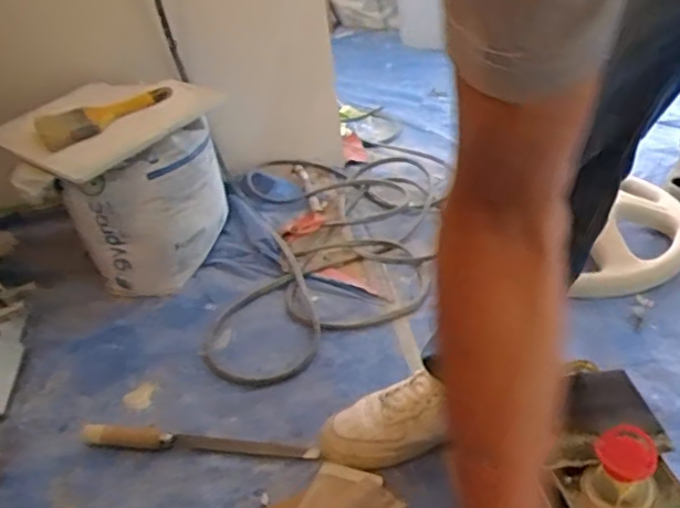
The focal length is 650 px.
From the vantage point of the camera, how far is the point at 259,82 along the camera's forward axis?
56.25 inches

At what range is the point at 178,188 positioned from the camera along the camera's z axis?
1143 mm

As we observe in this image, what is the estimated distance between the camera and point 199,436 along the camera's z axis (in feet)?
2.961

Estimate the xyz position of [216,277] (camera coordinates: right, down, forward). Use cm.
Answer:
(-22.6, 4.5, 121.3)

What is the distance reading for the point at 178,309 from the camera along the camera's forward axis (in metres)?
1.155

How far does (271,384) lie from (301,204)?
57.8cm

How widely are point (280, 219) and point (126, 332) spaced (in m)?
0.432

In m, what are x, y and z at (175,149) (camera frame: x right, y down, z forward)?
(-0.283, -0.180, 1.150)

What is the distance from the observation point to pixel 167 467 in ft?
2.852

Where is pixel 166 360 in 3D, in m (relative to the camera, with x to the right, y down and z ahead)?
(-0.275, 0.171, 1.053)

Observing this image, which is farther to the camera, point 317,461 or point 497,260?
point 317,461

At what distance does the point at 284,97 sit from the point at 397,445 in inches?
36.20

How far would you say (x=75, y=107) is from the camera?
4.304ft

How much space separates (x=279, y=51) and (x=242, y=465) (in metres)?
0.949

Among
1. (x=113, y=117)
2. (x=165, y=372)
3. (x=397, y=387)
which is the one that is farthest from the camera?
(x=113, y=117)

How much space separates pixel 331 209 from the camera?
4.516 ft

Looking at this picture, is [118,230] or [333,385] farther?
[118,230]

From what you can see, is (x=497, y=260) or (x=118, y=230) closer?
(x=497, y=260)

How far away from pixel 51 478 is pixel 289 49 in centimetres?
99.5

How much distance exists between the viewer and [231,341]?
1.075m

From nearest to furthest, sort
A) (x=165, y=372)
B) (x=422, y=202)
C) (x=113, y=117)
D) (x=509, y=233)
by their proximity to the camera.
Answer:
(x=509, y=233) < (x=165, y=372) < (x=113, y=117) < (x=422, y=202)

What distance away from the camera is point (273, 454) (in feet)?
2.807

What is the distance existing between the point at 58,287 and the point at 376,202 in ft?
2.143
